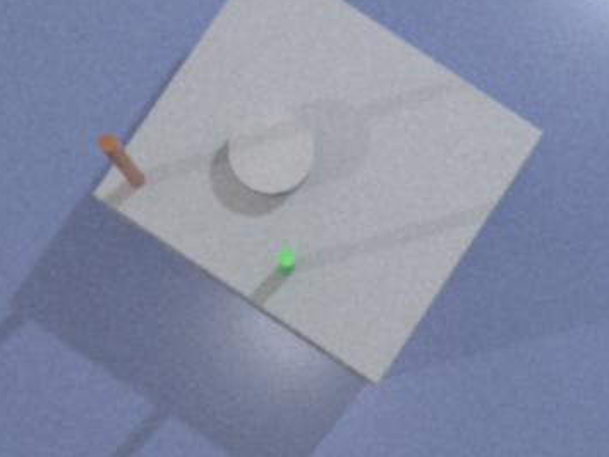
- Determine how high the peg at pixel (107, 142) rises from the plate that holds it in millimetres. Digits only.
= 50
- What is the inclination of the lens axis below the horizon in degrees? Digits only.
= 82
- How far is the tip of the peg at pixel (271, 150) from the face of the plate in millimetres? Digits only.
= 8
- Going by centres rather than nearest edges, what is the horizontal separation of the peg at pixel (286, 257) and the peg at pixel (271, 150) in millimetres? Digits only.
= 33
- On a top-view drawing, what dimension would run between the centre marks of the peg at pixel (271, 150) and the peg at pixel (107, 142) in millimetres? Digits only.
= 39
